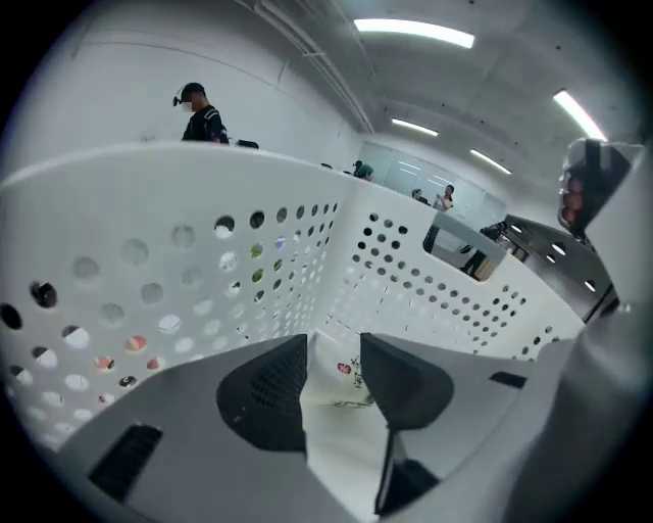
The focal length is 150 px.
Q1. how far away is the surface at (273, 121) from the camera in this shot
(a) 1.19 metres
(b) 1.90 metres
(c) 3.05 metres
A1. (b) 1.90 metres

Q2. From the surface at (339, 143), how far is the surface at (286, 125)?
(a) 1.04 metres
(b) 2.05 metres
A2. (b) 2.05 metres

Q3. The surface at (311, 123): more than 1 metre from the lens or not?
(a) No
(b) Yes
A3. (b) Yes

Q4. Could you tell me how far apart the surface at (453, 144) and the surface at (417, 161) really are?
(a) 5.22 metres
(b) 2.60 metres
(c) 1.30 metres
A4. (c) 1.30 metres

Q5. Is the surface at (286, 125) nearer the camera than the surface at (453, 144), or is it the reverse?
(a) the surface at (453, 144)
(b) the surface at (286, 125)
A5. (b) the surface at (286, 125)

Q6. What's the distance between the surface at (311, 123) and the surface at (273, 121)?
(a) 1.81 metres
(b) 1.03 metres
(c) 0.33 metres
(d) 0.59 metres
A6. (b) 1.03 metres

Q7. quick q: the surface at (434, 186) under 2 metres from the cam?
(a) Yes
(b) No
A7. (b) No

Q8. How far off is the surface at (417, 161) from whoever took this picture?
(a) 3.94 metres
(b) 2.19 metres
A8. (a) 3.94 metres

